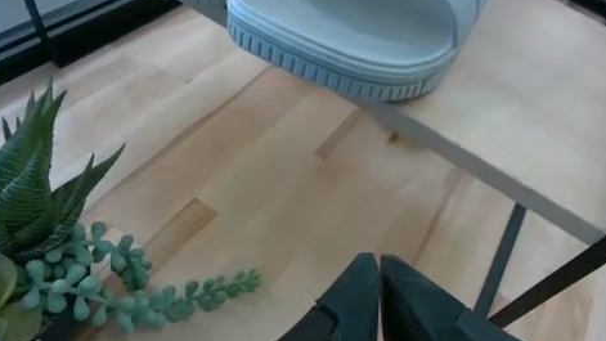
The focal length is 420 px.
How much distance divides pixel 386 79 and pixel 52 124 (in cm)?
13.6

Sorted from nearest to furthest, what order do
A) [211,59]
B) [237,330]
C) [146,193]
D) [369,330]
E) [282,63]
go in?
[369,330] < [282,63] < [237,330] < [146,193] < [211,59]

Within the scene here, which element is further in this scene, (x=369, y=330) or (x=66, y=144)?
(x=66, y=144)

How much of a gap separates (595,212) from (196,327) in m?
0.223

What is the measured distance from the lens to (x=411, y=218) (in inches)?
12.80

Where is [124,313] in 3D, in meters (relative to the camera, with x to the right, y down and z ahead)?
(-0.095, 0.076, 0.226)

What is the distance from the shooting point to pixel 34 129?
0.571 feet

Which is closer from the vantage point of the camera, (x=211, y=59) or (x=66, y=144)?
(x=66, y=144)

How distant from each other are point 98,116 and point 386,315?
320mm

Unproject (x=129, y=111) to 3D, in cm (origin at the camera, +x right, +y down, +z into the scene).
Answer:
(-13.8, -4.7, 35.1)

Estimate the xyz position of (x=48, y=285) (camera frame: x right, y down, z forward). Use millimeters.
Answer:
(-107, 48, 181)

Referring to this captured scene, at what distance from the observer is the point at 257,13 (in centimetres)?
16.2

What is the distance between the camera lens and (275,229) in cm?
30.3

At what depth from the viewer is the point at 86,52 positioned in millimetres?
384

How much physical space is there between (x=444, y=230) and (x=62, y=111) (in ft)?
1.027

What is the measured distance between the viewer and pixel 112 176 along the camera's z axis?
0.312 meters

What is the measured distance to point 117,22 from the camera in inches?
16.22

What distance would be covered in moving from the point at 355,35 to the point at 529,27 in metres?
0.141

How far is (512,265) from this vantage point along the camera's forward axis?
1.019ft

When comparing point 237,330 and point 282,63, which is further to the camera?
point 237,330

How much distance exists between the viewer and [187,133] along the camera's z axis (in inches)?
13.61

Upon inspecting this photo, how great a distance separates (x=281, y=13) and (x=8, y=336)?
166 millimetres

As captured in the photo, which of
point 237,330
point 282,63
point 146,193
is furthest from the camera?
point 146,193
